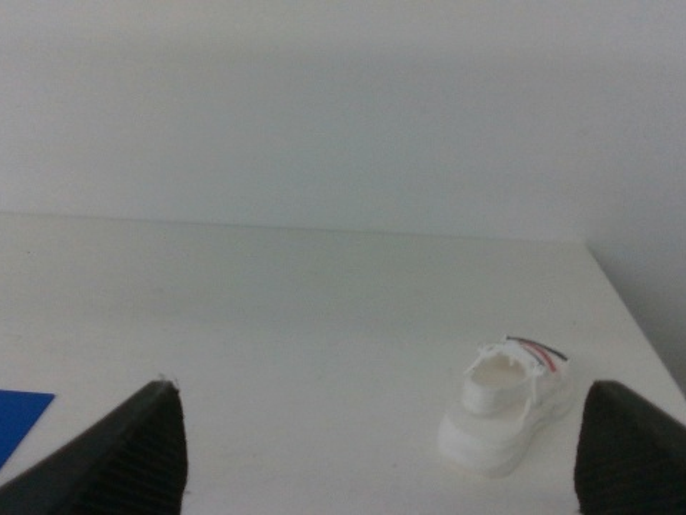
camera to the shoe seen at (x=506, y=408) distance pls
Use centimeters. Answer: 36 cm
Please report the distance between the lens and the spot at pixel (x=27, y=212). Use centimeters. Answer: 66 cm
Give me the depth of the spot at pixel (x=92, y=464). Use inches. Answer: 3 in
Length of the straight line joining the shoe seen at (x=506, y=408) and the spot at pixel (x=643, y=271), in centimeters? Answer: 39 cm
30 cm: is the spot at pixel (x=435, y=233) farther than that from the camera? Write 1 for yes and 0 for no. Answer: 1
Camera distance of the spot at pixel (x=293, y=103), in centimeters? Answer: 61 cm
